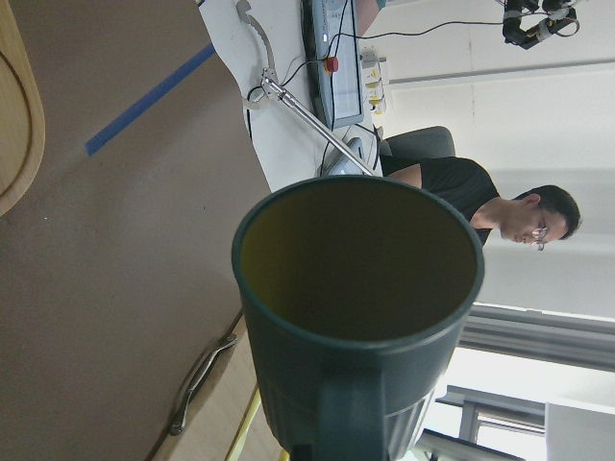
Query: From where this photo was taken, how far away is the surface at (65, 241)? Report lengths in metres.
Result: Close to 0.320 metres.
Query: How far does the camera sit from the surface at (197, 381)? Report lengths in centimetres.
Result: Roughly 45.5 centimetres.
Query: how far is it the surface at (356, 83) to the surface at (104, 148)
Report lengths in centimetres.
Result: Approximately 80.1 centimetres.
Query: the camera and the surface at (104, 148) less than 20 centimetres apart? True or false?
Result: false
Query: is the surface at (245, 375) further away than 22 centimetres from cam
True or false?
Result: true
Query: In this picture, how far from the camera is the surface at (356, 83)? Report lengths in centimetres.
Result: Estimated at 104.3 centimetres.
